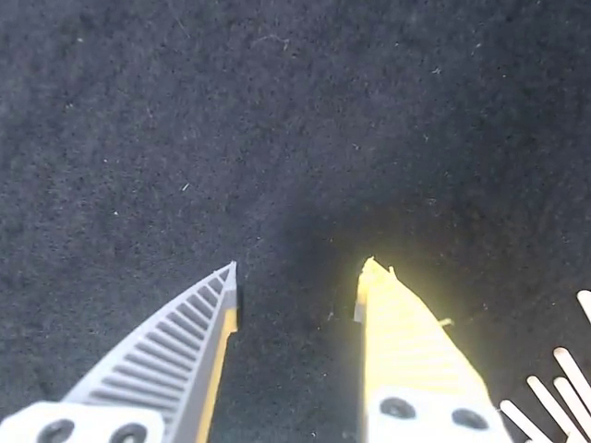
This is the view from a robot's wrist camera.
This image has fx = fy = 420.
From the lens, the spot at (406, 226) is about 0.153m away.
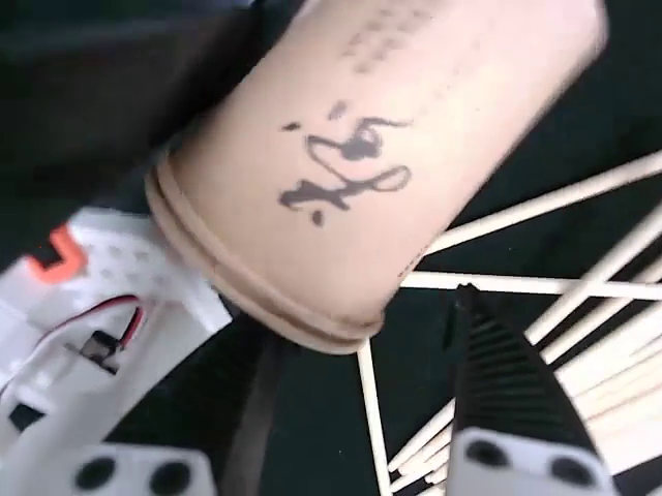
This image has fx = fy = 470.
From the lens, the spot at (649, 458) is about 0.221m away.
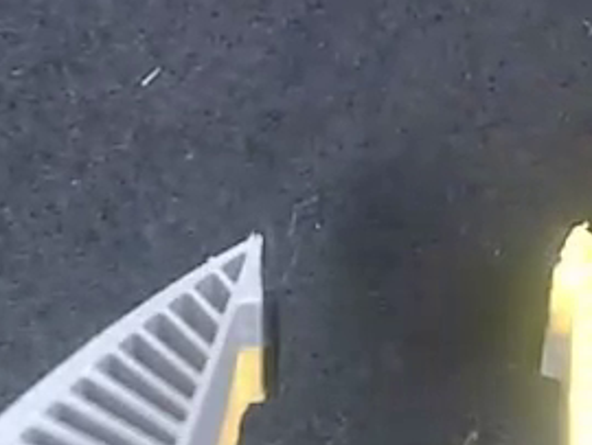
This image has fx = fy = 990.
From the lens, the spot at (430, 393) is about 0.154m away.
